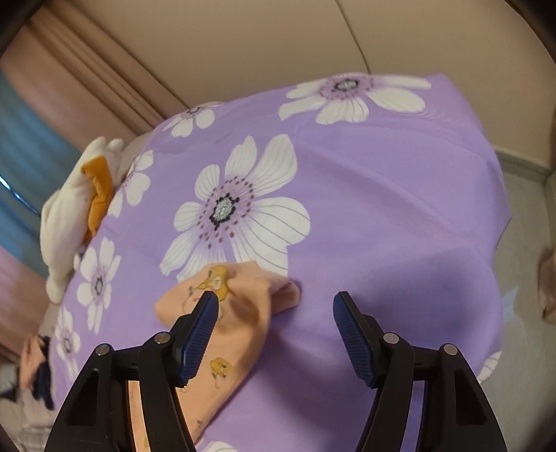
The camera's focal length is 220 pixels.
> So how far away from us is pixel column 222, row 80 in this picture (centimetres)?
around 95 centimetres
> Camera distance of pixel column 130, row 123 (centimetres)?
around 105 centimetres
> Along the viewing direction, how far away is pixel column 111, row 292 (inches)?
around 15 inches
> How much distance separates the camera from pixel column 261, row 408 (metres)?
around 0.12 metres
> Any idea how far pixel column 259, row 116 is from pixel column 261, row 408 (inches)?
around 16 inches
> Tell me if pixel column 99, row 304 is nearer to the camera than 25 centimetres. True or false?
false
